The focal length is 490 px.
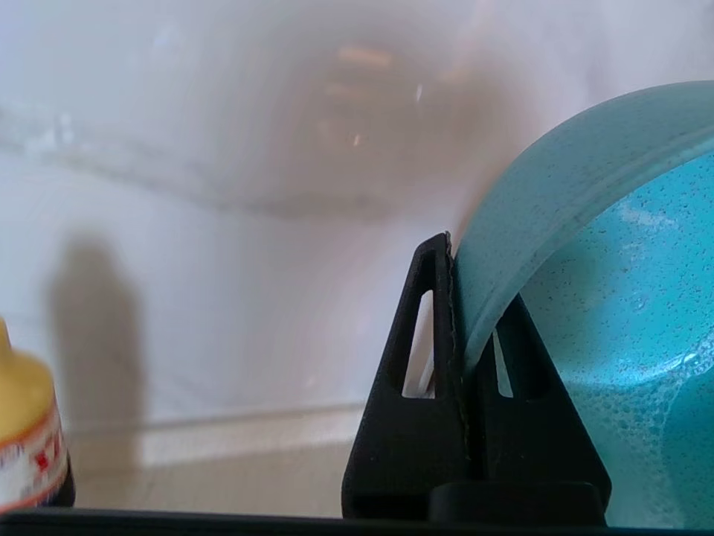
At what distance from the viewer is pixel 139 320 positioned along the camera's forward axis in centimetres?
41.1

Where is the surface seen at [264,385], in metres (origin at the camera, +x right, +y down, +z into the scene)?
(-0.089, 0.113, 0.478)

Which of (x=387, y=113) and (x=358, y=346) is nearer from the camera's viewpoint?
(x=387, y=113)

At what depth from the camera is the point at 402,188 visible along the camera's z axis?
0.415m

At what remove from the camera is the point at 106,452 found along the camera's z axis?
1.499 feet

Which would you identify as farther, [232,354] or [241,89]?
[232,354]

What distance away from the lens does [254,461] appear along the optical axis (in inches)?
19.14

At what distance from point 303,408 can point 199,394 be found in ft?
0.335

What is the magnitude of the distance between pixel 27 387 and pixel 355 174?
255mm

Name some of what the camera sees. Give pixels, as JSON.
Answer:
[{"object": "bowl", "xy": [709, 312]}]

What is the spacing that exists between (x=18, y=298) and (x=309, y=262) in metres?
0.213

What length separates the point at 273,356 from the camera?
0.466m

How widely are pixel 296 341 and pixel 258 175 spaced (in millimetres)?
165

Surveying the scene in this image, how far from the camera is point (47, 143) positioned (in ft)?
1.090

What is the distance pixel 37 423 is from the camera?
28.0 cm

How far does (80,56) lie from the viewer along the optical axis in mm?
314

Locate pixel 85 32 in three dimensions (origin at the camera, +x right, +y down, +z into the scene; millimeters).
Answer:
(-162, -142, 309)
